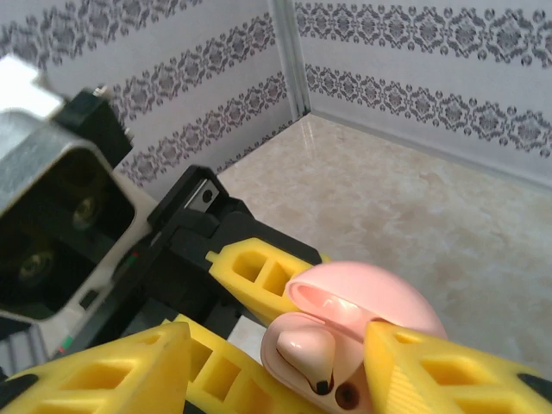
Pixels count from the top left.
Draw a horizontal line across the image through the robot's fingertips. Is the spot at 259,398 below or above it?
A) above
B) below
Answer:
B) below
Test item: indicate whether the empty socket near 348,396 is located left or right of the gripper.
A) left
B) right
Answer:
B) right
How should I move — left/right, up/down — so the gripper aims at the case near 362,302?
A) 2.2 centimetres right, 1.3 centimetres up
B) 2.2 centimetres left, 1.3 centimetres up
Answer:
A) 2.2 centimetres right, 1.3 centimetres up
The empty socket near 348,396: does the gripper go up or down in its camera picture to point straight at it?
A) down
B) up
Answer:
A) down
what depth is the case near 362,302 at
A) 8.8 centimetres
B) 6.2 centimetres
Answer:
A) 8.8 centimetres
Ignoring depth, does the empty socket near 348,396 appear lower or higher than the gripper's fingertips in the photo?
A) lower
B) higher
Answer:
A) lower
